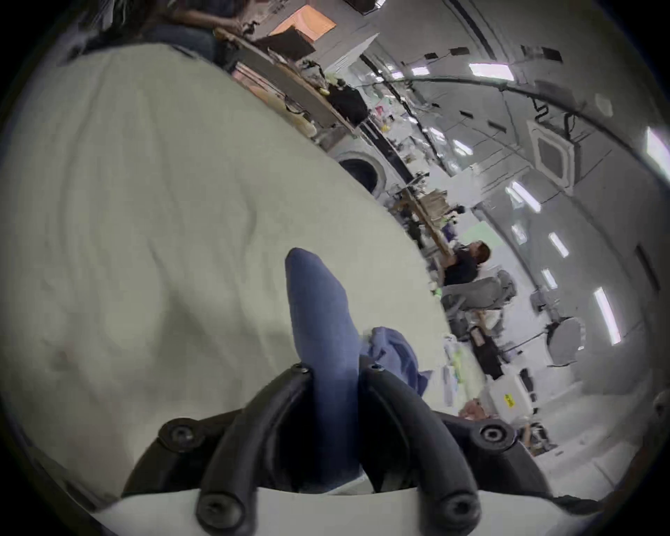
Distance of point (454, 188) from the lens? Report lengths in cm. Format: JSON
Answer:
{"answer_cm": 552.4}
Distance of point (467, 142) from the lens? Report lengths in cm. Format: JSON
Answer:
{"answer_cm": 547.9}
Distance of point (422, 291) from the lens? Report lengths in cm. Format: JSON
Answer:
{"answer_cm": 89.3}
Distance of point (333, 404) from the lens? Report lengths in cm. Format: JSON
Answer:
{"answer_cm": 7.6}
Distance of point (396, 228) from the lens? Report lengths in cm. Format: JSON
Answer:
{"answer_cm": 117.5}
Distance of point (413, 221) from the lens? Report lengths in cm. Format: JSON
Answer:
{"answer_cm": 452.3}
